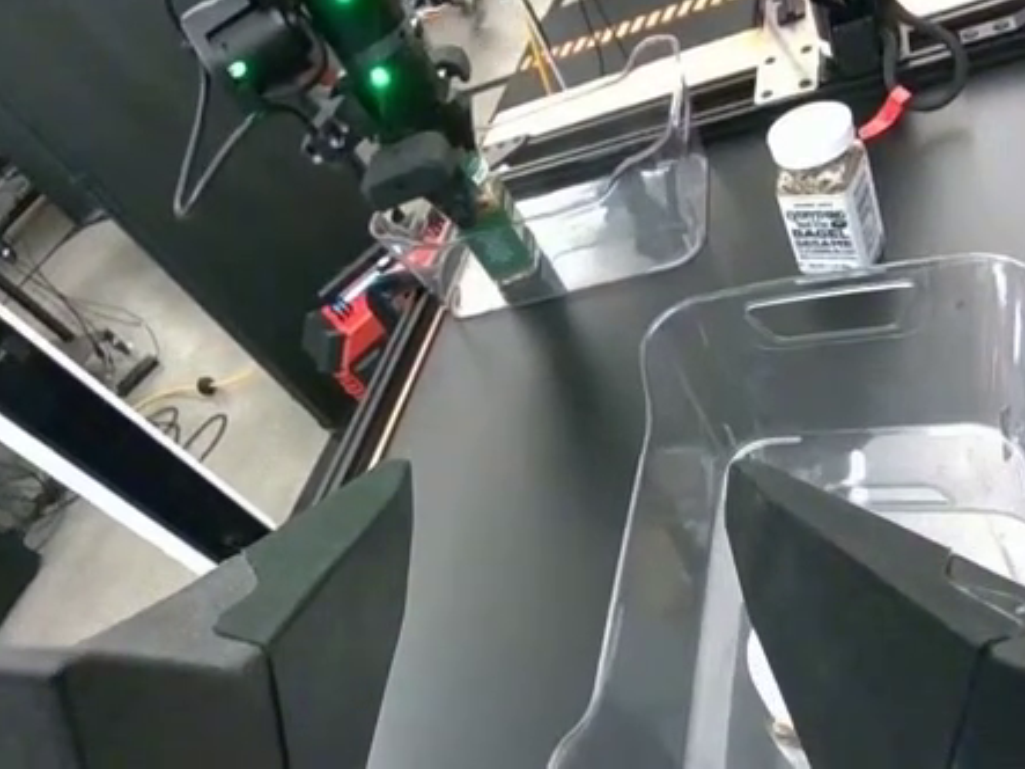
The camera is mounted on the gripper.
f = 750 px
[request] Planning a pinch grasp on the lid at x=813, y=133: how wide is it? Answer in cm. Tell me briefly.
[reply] The estimated width of the lid at x=813, y=133 is 4.5 centimeters.
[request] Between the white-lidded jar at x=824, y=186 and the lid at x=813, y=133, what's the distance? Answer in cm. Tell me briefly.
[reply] The Euclidean distance from the white-lidded jar at x=824, y=186 to the lid at x=813, y=133 measures 3.0 centimeters.
